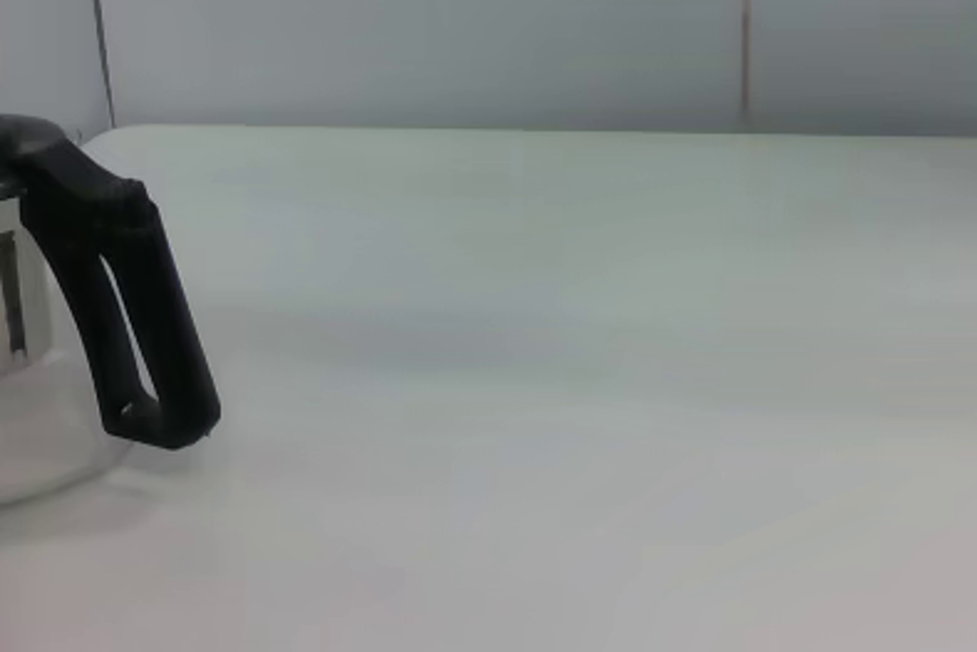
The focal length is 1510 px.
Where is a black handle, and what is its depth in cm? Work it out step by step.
Position in the image: (92, 221)
Endpoints: (60, 141), (182, 448)
Size in the image = sqrt((182 - 60)**2 + (448 - 141)**2) = 330 px
True size ~ 10.6 cm
Distance from the camera = focal length * true size / size in the image = 1510 * 10.6 / 330 = 48.5 cm
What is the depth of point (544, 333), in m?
0.60
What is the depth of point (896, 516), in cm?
46.4
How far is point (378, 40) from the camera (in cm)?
87.3
